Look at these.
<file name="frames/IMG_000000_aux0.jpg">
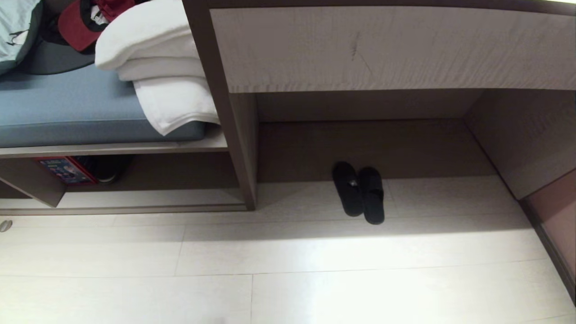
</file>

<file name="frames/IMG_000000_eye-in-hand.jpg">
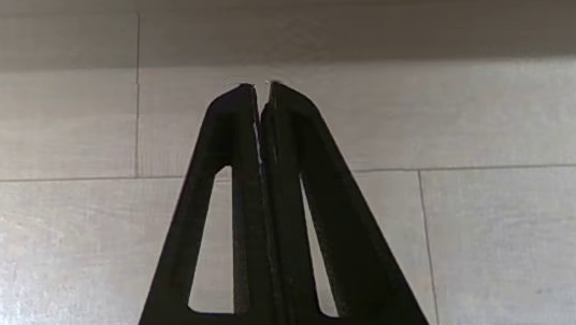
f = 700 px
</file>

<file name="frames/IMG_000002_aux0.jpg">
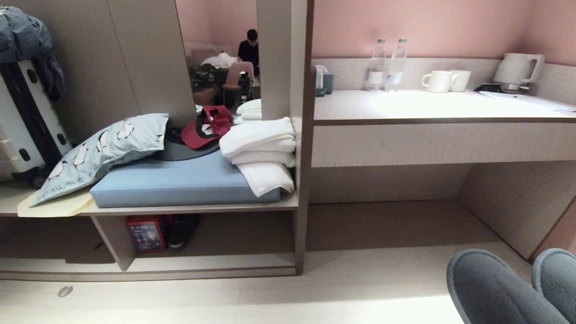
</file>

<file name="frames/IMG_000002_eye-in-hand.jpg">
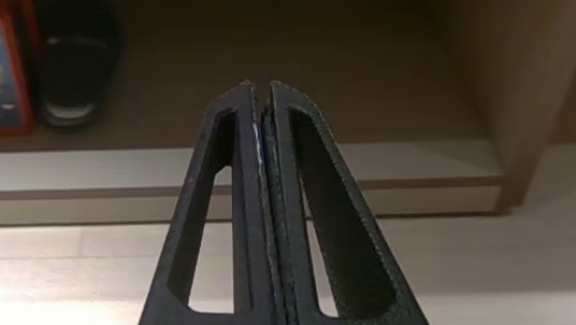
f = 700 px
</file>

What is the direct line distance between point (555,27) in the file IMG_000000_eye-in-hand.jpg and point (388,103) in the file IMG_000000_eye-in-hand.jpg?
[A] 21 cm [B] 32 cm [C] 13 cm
[A]

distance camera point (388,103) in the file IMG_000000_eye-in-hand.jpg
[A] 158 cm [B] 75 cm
[B]

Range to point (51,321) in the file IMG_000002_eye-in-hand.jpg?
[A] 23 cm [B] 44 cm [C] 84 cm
[C]

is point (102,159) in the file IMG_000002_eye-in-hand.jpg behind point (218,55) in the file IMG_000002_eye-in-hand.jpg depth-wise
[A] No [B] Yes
[A]

